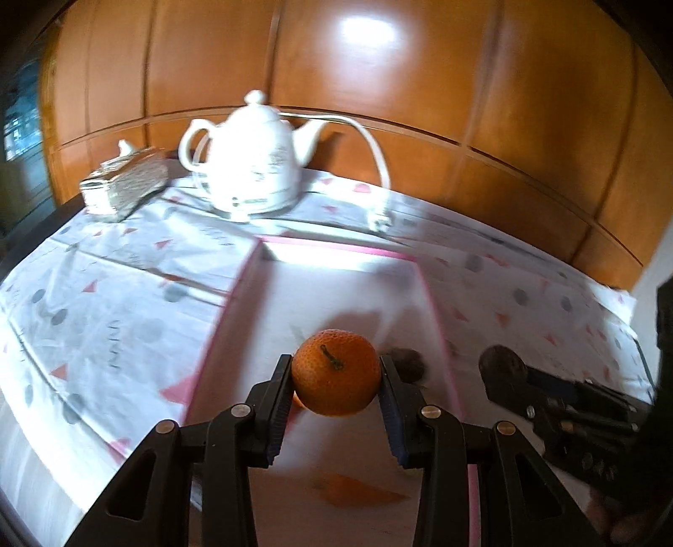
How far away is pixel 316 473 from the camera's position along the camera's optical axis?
0.14m

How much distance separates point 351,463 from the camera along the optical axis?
15.1 cm

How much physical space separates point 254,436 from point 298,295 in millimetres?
198

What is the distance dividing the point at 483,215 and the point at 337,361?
513mm

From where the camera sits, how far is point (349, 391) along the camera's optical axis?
95mm

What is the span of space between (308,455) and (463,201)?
1.667ft

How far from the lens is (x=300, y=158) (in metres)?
0.36

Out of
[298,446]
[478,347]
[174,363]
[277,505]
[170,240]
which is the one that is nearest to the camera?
[277,505]

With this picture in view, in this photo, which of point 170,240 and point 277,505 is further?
point 170,240

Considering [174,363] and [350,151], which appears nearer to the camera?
[174,363]

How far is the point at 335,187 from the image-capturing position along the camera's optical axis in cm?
45.0

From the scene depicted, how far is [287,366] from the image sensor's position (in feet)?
0.36

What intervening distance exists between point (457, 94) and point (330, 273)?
40.1cm

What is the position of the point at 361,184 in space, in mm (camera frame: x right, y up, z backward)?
(51, 200, -447)

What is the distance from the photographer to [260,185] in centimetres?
34.0

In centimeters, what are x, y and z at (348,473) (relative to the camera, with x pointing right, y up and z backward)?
(1.0, -12.3, -14.5)

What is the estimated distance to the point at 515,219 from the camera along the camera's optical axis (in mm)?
441
